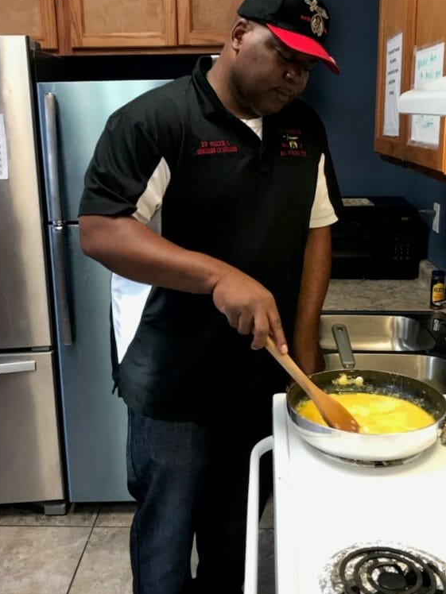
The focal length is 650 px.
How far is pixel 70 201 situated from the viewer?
91.4 inches

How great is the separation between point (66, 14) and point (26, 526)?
209cm

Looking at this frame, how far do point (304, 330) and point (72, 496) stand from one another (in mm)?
1431

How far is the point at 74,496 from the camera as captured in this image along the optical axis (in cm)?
260

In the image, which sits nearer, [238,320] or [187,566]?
[238,320]

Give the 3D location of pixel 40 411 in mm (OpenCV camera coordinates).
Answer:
(-698, 438, 2500)

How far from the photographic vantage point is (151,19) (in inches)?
106

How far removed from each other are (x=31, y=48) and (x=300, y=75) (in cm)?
124

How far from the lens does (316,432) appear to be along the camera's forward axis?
1101 millimetres

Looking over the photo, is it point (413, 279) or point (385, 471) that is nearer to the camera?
point (385, 471)

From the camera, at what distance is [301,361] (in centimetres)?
164

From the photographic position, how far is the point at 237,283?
1.18 meters

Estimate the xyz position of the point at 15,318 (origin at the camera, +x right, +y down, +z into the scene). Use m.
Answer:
(-0.76, 0.08, 2.40)

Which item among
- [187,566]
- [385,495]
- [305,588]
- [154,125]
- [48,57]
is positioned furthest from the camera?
[48,57]

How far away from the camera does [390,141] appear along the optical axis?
2.02m

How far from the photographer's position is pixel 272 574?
217 centimetres

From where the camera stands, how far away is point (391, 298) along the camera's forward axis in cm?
234

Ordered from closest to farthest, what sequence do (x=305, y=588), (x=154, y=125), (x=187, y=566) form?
(x=305, y=588), (x=154, y=125), (x=187, y=566)

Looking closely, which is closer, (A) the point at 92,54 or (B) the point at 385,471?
(B) the point at 385,471

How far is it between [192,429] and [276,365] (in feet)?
0.80

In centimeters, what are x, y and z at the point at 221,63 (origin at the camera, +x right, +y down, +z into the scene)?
(0, -51, 141)

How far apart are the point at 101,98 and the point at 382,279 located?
50.3 inches

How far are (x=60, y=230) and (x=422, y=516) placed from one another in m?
1.71
